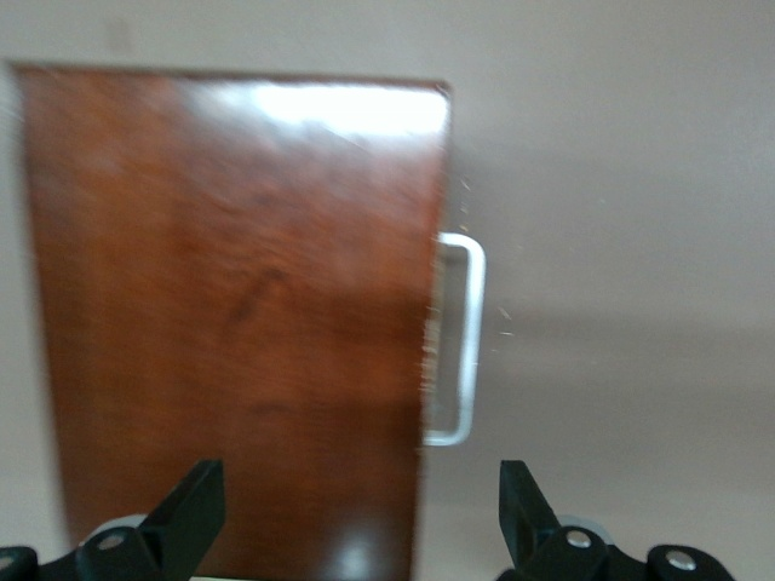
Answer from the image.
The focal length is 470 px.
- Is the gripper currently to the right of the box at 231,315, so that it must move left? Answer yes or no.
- yes
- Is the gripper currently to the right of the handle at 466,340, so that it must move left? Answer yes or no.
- no
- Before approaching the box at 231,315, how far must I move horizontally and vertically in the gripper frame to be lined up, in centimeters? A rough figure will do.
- 9 cm to the left / 4 cm up
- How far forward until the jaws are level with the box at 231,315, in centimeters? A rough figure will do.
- approximately 14 cm
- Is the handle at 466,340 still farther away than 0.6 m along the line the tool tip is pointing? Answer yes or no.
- no
